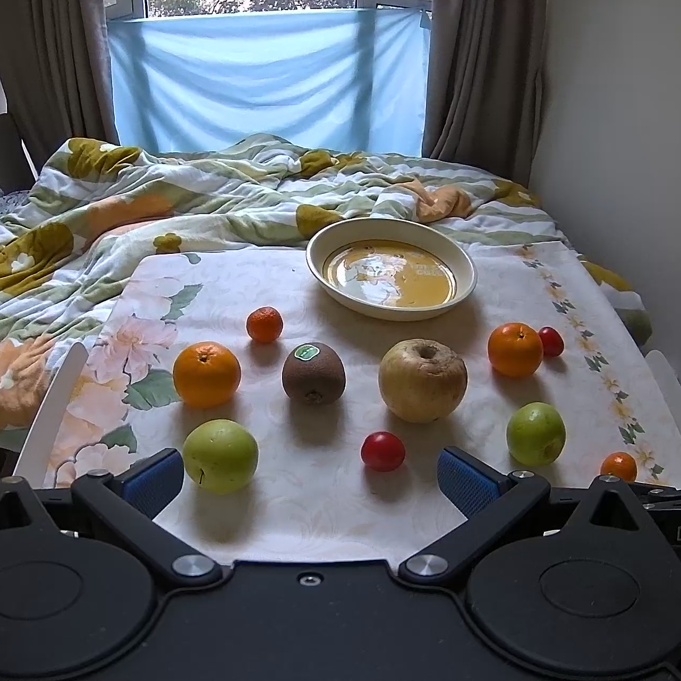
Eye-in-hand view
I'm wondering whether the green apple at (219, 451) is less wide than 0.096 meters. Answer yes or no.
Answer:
yes
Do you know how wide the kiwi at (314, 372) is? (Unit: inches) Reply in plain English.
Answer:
To grasp the kiwi at (314, 372), the gripper must open about 2.0 inches.
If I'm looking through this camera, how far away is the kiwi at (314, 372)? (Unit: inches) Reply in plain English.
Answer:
From the viewpoint of this photo, the kiwi at (314, 372) is 12.3 inches away.
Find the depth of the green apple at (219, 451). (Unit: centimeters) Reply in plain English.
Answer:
The range from the camera to the green apple at (219, 451) is 25.6 centimeters.
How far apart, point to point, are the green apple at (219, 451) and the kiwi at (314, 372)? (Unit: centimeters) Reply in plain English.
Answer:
The distance separating the green apple at (219, 451) and the kiwi at (314, 372) is roughly 9.9 centimeters.
